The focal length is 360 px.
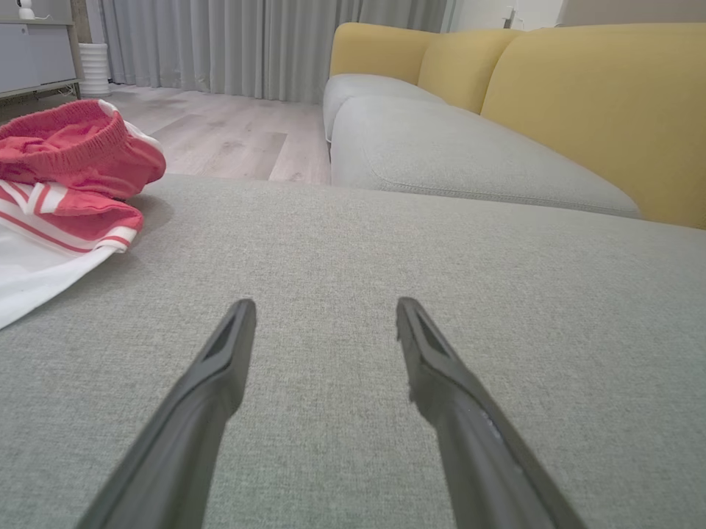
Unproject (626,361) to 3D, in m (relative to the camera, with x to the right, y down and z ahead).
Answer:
(0.170, 0.060, 0.229)

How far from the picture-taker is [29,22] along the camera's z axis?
6.026 feet

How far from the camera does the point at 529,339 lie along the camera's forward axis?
0.232 m

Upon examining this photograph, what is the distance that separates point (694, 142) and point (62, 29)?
3.108 metres

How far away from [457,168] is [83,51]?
10.106ft

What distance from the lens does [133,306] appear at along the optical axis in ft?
0.685

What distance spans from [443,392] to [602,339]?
21.9 cm

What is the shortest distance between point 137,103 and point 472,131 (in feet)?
8.775

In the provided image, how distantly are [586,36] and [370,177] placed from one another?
0.870 metres

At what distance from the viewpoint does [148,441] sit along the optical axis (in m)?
0.060

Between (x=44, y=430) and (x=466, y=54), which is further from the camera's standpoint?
(x=466, y=54)

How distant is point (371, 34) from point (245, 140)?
1.278 meters

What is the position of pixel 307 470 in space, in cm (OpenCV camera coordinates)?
(-1.9, 9.0, 15.0)

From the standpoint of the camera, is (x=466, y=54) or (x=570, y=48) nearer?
(x=570, y=48)

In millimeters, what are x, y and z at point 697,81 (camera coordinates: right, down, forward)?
(642, -341, 694)

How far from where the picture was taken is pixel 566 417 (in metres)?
0.190

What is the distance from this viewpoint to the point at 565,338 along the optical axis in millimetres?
238

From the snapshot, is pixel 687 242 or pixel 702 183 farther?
pixel 702 183

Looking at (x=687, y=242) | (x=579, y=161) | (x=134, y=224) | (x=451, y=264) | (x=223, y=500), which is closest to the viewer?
(x=223, y=500)

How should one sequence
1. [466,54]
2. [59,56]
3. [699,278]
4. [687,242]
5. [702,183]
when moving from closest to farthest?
[699,278]
[687,242]
[702,183]
[466,54]
[59,56]

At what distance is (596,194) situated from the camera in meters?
0.710

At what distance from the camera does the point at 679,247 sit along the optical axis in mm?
412

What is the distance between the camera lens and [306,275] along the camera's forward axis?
0.257 m
